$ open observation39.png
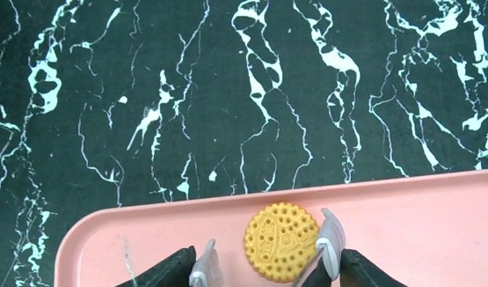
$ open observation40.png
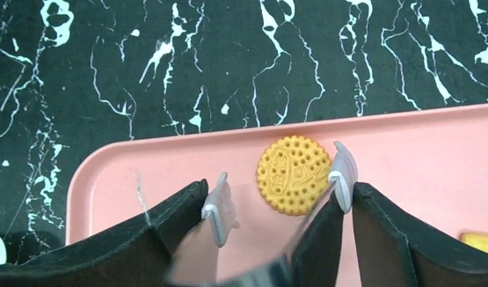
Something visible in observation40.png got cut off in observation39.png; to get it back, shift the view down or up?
down
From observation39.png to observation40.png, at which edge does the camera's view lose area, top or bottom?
top
